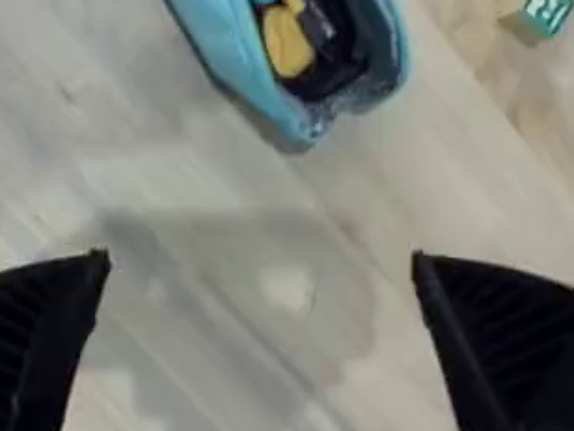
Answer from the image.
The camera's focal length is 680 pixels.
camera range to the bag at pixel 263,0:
0.397 meters
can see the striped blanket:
no
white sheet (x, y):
no white sheet in view
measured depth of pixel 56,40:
0.404 meters
